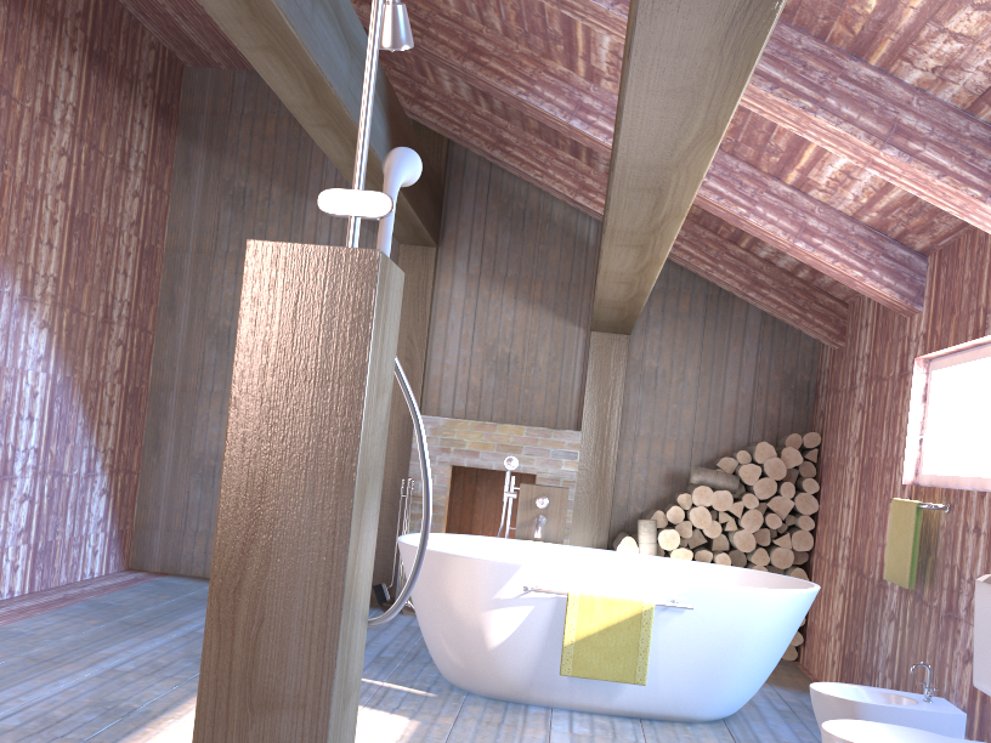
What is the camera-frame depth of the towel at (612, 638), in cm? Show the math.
Edges: (563, 634), (650, 644)
Physical size parallel to the image plane ≈ 37.0 cm
Size in pixels = √((650 - 563)² + (644 - 634)²) = 88 px
Focal length ≈ 1080 px
Depth = focal length × physical size / size in pixels = 1080 × 37.0 / 88 = 454.1 cm
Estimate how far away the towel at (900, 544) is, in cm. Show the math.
Edges: (907, 499), (898, 585)
Physical size parallel to the image plane ≈ 36.5 cm
Size in pixels = √((907 - 898)² + (585 - 499)²) = 86 px
Depth = focal length × physical size / size in pixels = 1080 × 36.5 / 86 = 458.4 cm
